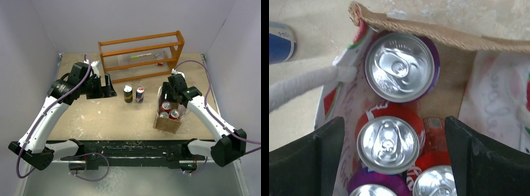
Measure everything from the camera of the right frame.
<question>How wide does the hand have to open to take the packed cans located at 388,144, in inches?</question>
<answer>2.1 in</answer>
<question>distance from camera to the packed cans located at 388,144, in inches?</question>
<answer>7.1 in</answer>
